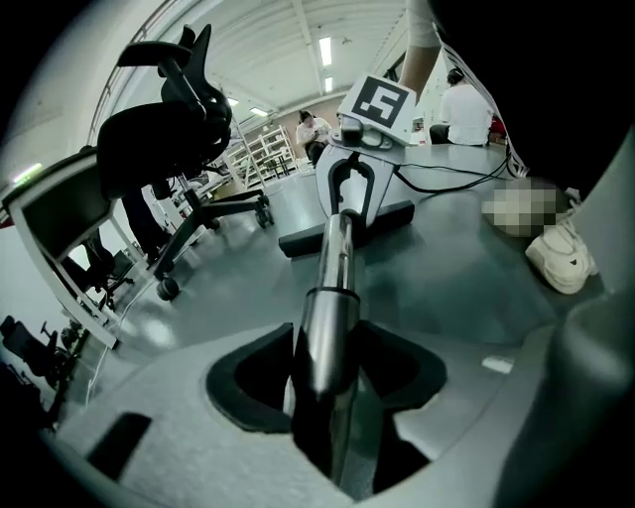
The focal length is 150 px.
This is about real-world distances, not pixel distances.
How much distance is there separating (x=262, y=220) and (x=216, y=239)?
34.9 centimetres

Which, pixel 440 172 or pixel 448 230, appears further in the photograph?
pixel 440 172

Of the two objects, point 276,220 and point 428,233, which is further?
point 276,220

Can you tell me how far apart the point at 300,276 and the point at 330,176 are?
179 millimetres

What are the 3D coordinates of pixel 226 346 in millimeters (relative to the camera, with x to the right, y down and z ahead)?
(-151, 149, 188)

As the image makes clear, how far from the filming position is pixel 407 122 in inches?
6.16

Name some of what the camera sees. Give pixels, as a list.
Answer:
- black office chair (160,128)
- wand (332,287)

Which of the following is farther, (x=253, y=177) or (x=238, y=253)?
(x=253, y=177)

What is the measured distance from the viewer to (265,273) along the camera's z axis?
0.311m

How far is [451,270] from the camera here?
183 mm

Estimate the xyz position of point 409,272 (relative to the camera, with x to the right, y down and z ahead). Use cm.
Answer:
(13.0, 3.1, 20.9)

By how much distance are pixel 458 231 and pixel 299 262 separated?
0.327 m

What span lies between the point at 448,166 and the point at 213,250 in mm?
1108

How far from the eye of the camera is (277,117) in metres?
4.843

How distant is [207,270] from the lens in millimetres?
414

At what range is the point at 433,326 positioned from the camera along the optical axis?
13.9 centimetres

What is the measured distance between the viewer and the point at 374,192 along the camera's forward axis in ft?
0.646

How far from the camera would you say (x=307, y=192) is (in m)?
0.714
